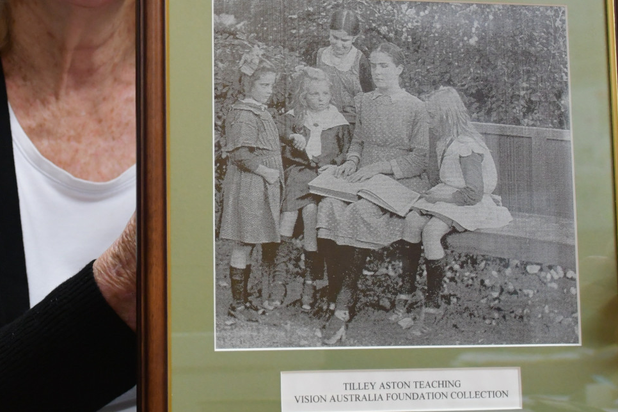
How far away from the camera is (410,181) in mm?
736

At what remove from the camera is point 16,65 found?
1139mm

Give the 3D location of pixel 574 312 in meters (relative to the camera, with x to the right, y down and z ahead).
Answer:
(0.18, 0.07, 0.76)

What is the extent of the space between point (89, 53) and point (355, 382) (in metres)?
0.56

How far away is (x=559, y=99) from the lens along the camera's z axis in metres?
0.77

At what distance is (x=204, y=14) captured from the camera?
71cm

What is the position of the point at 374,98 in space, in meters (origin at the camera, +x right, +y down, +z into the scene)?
(0.04, -0.07, 0.73)

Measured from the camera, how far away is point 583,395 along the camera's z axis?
76 cm

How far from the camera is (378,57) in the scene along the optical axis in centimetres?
74

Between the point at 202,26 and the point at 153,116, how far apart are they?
71 millimetres

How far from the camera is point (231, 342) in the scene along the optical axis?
0.70 metres

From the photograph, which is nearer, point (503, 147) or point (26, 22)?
point (503, 147)

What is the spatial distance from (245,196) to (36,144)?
0.45 meters

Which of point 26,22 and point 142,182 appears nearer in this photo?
point 142,182

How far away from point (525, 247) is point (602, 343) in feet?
0.27

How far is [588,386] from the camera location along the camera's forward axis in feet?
2.50

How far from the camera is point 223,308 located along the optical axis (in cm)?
70

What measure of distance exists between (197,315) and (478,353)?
192 millimetres

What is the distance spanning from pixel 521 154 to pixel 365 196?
0.38 feet

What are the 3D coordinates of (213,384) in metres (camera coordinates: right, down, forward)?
(-0.06, 0.11, 0.70)
